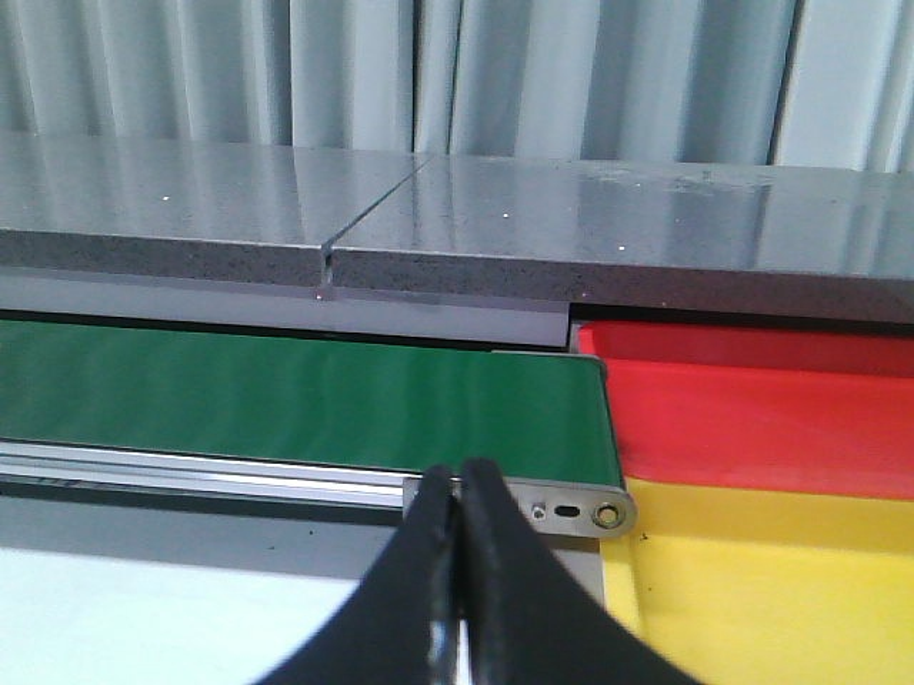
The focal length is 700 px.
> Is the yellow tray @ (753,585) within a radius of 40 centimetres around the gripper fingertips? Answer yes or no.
Yes.
